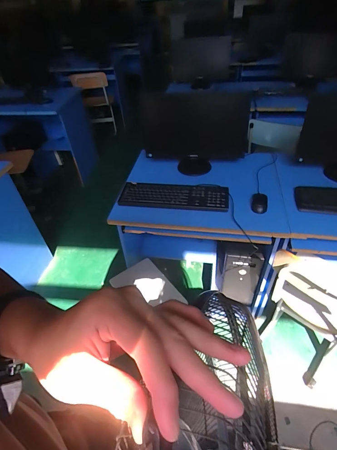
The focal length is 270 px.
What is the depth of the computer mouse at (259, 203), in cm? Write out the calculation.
Opposite edges: (259, 192), (259, 214)
Actual span: about 8.8 cm
Span in the image = 214 - 192 = 22 px
Distance from the camera = focal length * actual span / span in the image = 270 * 8.8 / 22 = 108.0 cm
